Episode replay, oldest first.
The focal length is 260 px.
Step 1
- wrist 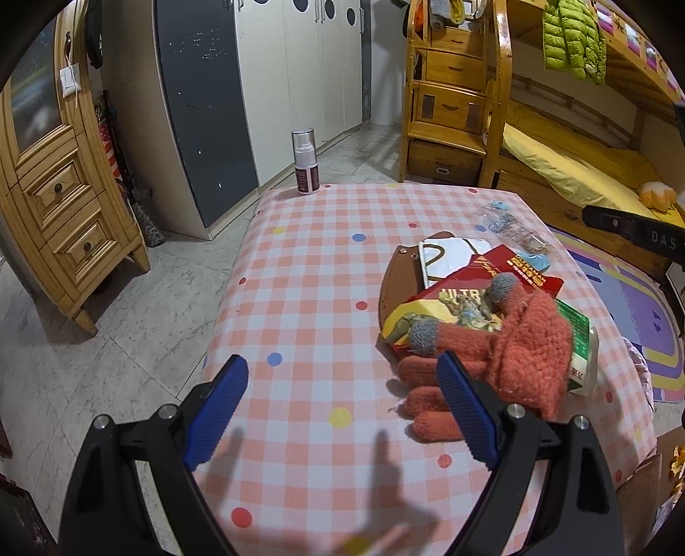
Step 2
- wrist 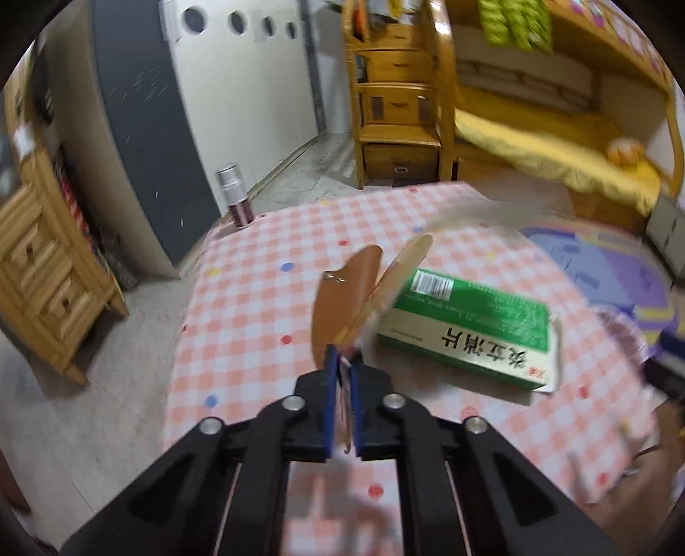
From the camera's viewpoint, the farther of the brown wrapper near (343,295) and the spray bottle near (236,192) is the spray bottle.
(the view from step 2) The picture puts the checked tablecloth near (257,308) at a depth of 25 cm.
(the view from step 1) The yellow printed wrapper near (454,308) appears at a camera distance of 18 cm.
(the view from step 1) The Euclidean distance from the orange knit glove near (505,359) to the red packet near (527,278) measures 12 cm.
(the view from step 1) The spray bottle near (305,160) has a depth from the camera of 33 cm.
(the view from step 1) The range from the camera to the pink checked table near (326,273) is 25 cm.
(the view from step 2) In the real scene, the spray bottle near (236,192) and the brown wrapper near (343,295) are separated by 23 cm, point to point.
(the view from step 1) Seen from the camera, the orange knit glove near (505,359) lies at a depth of 13 cm.
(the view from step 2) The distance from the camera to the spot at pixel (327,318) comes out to 22 cm.
